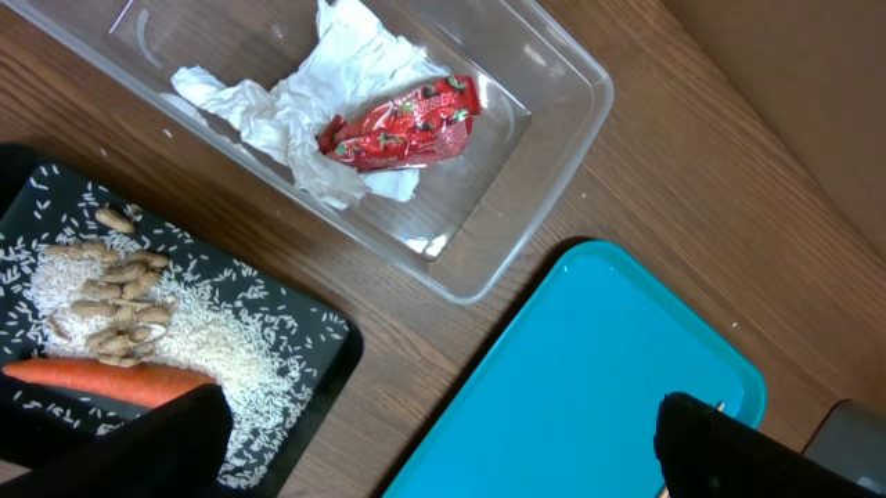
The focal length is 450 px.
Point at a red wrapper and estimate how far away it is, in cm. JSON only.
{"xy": [410, 133], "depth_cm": 30.9}
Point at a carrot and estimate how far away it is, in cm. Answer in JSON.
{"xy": [143, 385], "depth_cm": 32.0}
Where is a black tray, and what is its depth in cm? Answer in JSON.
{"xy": [334, 353], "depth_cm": 37.0}
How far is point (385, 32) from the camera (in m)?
0.326
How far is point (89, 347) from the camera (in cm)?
31.7
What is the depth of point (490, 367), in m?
0.405
